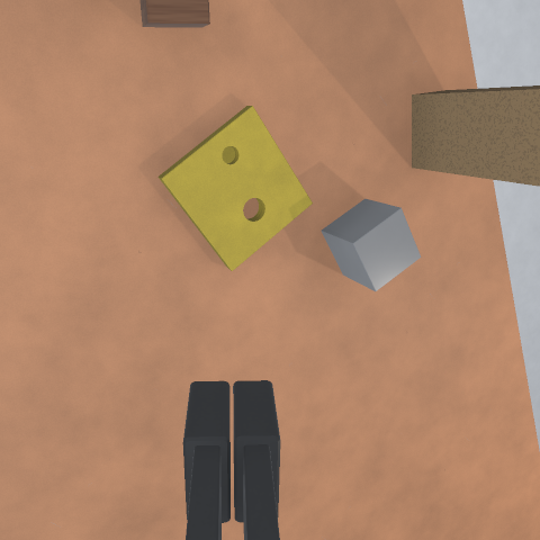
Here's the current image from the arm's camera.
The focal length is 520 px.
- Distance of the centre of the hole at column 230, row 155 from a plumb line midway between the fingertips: 96 millimetres
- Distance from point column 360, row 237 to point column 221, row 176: 106 millimetres
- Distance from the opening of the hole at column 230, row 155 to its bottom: 7 millimetres
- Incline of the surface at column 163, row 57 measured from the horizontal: 0°
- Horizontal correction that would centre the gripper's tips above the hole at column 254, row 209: 107 millimetres
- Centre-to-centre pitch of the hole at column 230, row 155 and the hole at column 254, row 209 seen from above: 42 millimetres
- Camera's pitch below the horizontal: 60°
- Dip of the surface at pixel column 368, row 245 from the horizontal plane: 0°
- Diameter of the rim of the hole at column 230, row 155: 12 millimetres
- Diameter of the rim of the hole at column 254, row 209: 17 millimetres
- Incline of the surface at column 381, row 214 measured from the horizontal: 89°
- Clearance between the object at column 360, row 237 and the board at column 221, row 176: 27 millimetres
